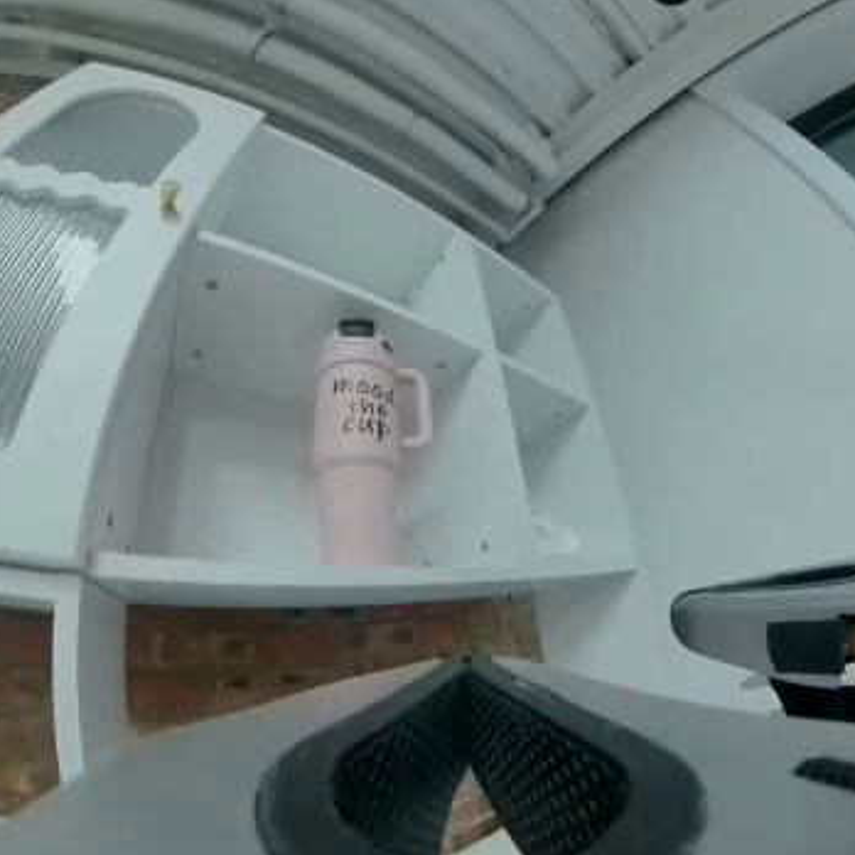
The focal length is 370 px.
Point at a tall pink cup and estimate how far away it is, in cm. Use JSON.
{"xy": [355, 448], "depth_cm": 33.0}
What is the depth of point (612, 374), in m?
1.01
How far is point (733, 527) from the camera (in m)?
0.71
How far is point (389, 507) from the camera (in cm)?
34.0
